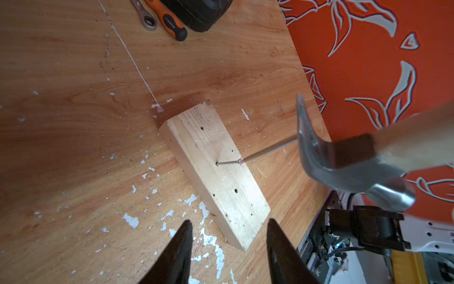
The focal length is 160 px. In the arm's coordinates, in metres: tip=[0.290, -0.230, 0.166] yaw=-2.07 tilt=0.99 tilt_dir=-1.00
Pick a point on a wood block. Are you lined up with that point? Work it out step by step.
Wood block: pixel (194, 133)
Going straight down, the gripper lands at: (163, 212)
Offset right in the image ≈ 0.016 m
Offset up in the image ≈ 0.093 m
Image right, in the arm's axes = (cos(yaw), sin(yaw)) = (cos(-2.07), sin(-2.07)) = (-0.479, -0.878)
Image up, in the arm's axes = (-sin(yaw), cos(yaw)) = (0.878, -0.479)
Move = offset right * image right + offset up * image up = 0.016 * (-0.479, -0.878) + 0.093 * (0.878, -0.479) = (0.074, -0.059) m
Goal = tip + move = (0.290, -0.230) + (0.074, -0.059) = (0.364, -0.289) m
Distance to move = sqrt(0.074^2 + (-0.059)^2) = 0.095 m
Lined up (within 0.02 m)? 0.095 >= 0.02, so no
